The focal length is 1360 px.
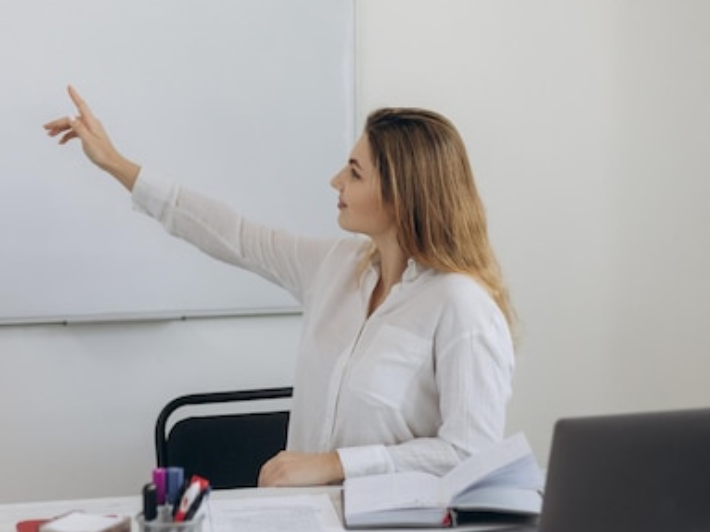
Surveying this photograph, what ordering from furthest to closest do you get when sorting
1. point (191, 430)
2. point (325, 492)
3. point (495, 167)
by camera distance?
point (495, 167), point (191, 430), point (325, 492)

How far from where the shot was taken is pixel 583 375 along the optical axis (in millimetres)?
3667

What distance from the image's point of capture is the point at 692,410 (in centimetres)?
187

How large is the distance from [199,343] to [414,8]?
1.00 meters

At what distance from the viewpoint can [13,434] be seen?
328 centimetres

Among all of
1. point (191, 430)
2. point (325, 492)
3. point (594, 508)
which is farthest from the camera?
point (191, 430)

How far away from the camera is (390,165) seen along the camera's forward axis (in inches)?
99.3

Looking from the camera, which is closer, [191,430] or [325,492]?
[325,492]

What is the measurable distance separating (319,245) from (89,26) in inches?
35.4

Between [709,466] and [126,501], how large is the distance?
2.98 ft

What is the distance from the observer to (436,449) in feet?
7.71

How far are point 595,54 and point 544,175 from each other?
13.5 inches

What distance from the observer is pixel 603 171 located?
364cm

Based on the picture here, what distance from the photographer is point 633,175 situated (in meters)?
3.66

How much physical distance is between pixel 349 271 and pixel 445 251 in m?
0.23

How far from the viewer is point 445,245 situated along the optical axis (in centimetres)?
250

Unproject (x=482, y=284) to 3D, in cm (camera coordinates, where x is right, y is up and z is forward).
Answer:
(23, -3, 249)

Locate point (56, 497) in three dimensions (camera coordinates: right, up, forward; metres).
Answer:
(-0.73, -0.57, 3.31)

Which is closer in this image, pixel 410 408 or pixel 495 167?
pixel 410 408

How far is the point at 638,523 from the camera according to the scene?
74.1 inches

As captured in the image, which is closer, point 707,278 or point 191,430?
point 191,430

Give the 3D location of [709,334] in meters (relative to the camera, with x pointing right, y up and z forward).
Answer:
(0.95, -0.18, 3.76)

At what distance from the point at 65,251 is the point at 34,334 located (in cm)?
22
